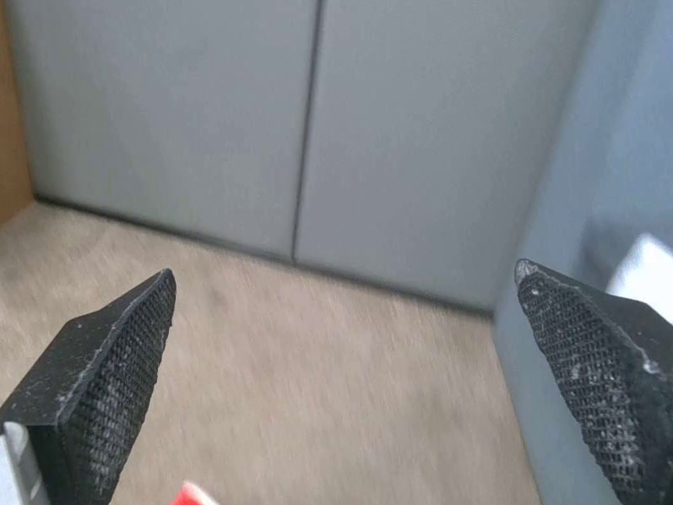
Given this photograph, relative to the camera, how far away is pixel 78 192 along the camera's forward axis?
33.20 inches

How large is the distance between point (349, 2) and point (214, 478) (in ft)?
1.798

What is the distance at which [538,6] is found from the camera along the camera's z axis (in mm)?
609

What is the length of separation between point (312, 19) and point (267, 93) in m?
0.127

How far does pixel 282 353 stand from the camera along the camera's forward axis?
0.692 meters

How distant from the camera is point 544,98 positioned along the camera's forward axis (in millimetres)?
664

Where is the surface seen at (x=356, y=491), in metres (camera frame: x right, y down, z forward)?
(0.025, 0.235, 0.531)

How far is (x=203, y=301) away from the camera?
29.55 inches

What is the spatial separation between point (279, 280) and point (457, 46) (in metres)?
0.458

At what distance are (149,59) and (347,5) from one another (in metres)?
0.360

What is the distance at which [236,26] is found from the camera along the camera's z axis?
2.218 feet

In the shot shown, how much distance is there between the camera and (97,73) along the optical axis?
0.742 meters

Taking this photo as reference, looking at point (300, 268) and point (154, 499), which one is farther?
point (300, 268)

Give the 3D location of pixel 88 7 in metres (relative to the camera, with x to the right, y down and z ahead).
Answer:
(-0.432, -0.319, 0.690)

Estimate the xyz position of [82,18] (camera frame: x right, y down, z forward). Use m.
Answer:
(-0.449, -0.310, 0.700)

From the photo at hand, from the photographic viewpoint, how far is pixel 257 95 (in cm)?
72.7

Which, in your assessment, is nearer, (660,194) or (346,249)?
(660,194)

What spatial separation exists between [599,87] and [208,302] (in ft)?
2.182

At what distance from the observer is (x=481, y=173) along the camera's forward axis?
2.430 feet

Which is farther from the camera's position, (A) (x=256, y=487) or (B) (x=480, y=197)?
(B) (x=480, y=197)

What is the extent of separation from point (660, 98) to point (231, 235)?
2.323 feet
